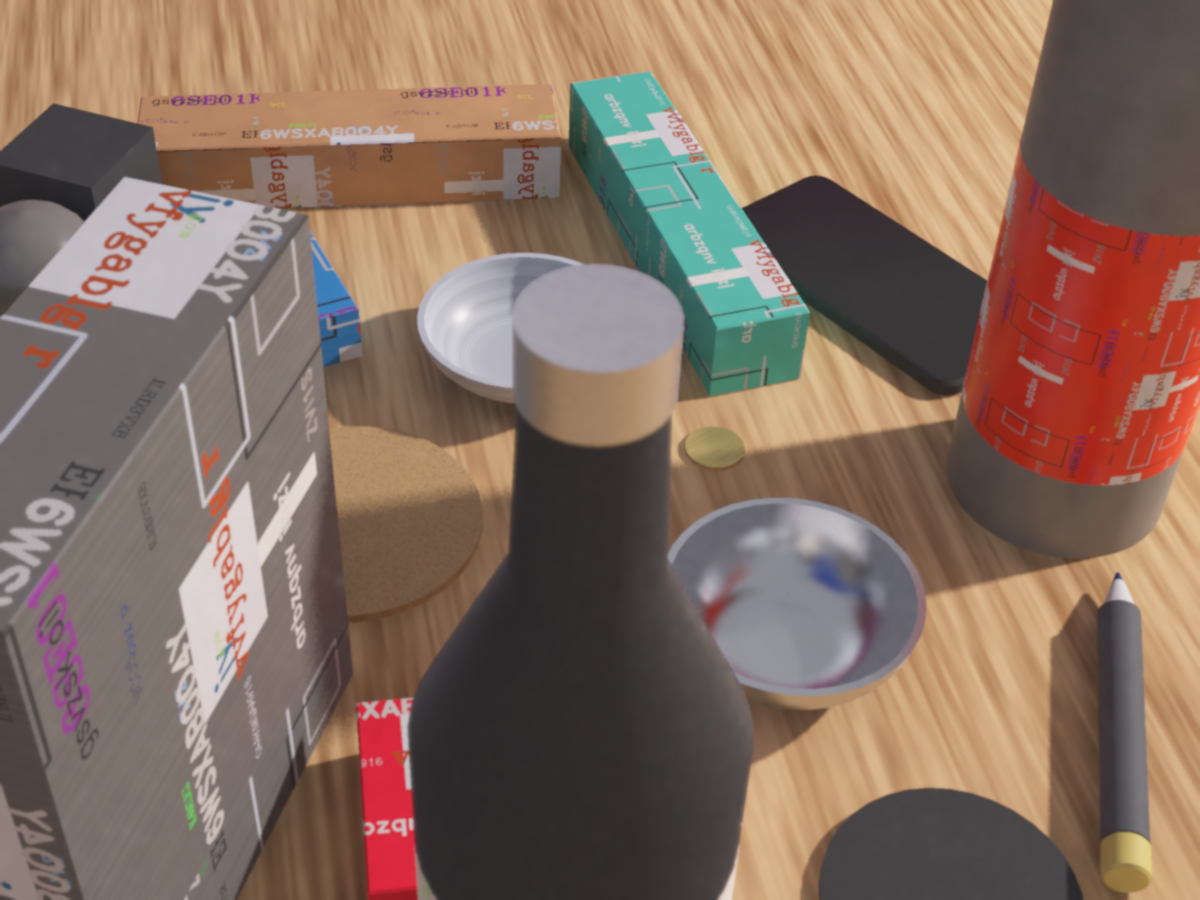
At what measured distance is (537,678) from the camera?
13.56 inches

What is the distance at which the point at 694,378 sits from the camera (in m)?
0.76

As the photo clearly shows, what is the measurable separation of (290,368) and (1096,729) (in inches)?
12.45

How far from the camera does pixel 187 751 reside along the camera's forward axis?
493mm

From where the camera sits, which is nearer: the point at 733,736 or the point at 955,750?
the point at 733,736

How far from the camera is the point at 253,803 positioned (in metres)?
0.56

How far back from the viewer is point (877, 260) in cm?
81.0

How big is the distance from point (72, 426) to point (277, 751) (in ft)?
0.58

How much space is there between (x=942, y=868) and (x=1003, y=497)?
16.4 cm

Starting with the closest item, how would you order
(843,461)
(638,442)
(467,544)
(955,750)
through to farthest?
(638,442) < (955,750) < (467,544) < (843,461)

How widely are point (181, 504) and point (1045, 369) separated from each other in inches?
12.85

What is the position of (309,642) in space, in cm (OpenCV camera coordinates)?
(-9.5, 6.3, 57.6)

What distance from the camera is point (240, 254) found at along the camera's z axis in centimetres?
47.8

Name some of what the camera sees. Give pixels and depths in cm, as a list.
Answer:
- bowl [802, 599]: 66.0 cm
- phone [874, 278]: 80.0 cm

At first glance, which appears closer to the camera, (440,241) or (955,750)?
(955,750)

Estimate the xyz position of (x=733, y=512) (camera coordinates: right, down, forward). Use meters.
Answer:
(0.050, 0.023, 0.657)

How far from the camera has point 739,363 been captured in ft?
2.43

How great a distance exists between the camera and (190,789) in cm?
50.2
